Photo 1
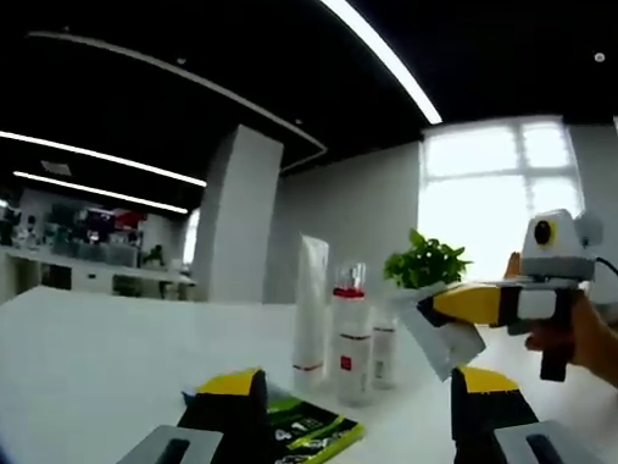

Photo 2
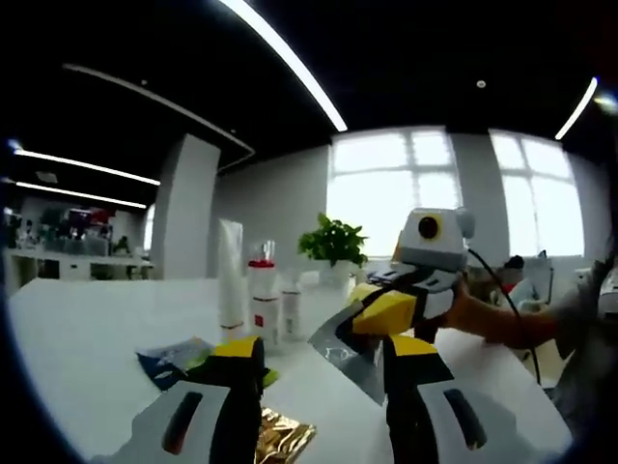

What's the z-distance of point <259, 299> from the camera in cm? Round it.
25

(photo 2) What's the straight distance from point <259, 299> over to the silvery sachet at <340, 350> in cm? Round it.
17

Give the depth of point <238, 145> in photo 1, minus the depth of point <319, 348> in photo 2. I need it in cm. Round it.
270

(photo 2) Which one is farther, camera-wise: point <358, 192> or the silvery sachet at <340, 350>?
point <358, 192>

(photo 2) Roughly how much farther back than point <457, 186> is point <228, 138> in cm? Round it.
49

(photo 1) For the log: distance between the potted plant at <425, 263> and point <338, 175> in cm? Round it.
254

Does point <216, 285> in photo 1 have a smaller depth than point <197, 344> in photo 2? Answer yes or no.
no

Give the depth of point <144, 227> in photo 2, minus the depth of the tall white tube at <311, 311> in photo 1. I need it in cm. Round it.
321

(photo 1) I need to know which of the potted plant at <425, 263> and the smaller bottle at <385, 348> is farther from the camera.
potted plant

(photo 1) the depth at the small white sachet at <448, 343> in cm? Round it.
14

